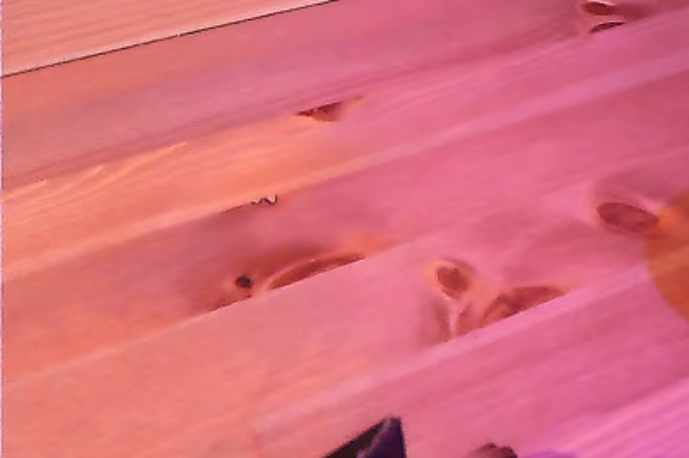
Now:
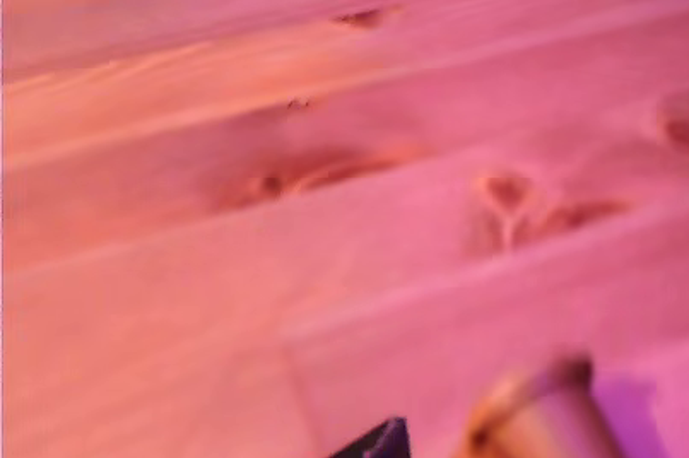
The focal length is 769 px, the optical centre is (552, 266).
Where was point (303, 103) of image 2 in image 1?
[272, 200]
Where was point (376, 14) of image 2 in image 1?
[340, 106]
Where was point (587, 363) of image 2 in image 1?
[516, 446]
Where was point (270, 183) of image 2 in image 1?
[243, 281]
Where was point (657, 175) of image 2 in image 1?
[588, 258]
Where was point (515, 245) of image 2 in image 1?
[460, 332]
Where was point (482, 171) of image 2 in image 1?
[433, 261]
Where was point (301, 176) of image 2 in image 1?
[270, 273]
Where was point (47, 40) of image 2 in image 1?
[40, 144]
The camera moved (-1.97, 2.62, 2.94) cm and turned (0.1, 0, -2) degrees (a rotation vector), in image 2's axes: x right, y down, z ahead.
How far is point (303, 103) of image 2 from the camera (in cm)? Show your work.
Match in image 1: (272, 200)
Lens distortion: small
With the camera's turn undone = (272, 200) rotated by (-0.1, 0, 2) degrees = (274, 192)
Disparity in y = 192 - 103 = 89 px
Pixels from centre = 192 - 266 = -74 px
Depth = (focal length · move down - pixels from centre · move ahead) / disparity = (769 · 2.62 - (-74) · 2.94) / 89 = (2014.78 - (-217.56)) / 89 = 2232.34 / 89 = 25.1 cm
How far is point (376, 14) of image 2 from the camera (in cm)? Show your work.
Match in image 1: (340, 106)
Lens distortion: small
With the camera's turn undone = (340, 106) rotated by (-0.1, 0, 2) degrees = (346, 100)
Disparity in y = 100 - 14 = 86 px
Pixels from centre = 100 - 266 = -166 px
Depth = (focal length · move down - pixels from centre · move ahead) / disparity = (769 · 2.62 - (-166) · 2.94) / 86 = (2014.78 - (-488.04)) / 86 = 2502.82 / 86 = 29.1 cm
